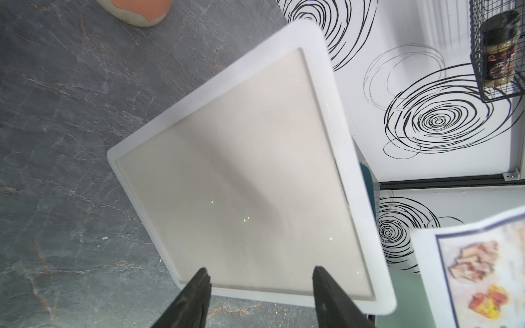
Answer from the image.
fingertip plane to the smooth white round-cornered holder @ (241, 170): 0.052m
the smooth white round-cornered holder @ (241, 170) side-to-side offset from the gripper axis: 0.014m to the left
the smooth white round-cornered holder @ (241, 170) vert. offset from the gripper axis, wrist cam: 0.027m up
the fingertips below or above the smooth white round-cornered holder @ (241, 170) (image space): below
